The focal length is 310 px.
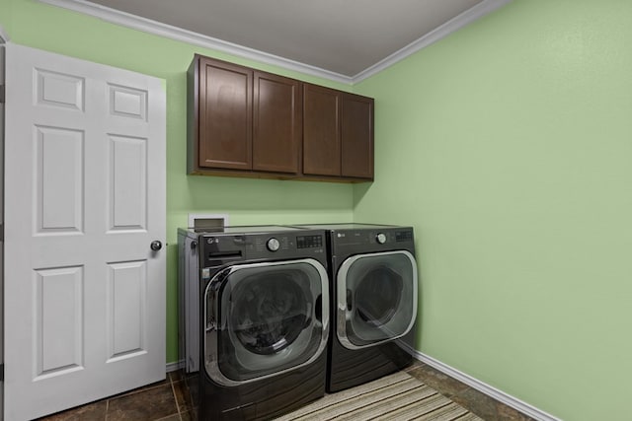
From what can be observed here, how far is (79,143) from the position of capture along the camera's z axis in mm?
1789

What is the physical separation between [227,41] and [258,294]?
6.18 ft

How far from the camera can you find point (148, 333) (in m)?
2.00

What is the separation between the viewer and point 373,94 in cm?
276

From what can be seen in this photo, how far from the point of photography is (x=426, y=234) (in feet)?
7.53

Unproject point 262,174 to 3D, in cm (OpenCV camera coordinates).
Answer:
(-40, -27, 230)

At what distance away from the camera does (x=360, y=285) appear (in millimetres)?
2000

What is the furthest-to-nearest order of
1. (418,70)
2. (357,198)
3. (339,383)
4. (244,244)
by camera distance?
1. (357,198)
2. (418,70)
3. (339,383)
4. (244,244)

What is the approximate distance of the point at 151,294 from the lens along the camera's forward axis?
2.00 meters

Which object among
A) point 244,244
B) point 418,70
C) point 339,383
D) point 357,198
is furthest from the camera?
point 357,198

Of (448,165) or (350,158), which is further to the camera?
(350,158)

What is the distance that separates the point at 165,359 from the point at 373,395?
54.0 inches

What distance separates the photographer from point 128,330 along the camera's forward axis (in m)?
1.93

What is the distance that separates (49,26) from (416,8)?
221 centimetres

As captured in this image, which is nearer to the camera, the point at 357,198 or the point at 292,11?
the point at 292,11

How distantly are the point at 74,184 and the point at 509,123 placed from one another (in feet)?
8.24

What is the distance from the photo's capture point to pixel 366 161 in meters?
2.70

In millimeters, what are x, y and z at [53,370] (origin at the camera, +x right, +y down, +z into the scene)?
(-1462, 892, 1736)

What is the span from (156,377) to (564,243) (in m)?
2.51

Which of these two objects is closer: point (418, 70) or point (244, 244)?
point (244, 244)

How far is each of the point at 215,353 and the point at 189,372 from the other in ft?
1.35

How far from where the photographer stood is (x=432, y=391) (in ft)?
6.32

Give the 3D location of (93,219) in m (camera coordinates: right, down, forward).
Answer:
(-1.30, 0.05, 1.82)
